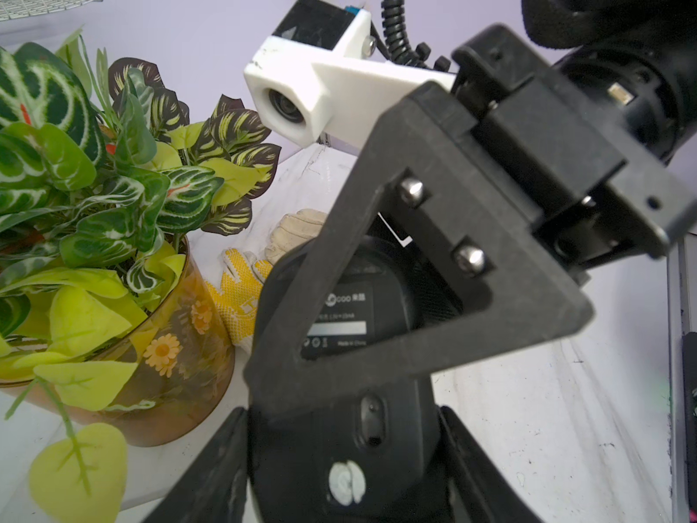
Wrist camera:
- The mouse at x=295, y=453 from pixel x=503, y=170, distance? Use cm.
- About 8.5 centimetres
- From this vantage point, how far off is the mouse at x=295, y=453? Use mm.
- About 78 millimetres
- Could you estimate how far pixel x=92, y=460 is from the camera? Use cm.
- About 13.2 centimetres
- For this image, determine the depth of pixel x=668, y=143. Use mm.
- About 94 millimetres
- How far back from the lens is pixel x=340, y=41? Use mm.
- About 111 millimetres
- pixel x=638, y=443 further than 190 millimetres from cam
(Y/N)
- Y
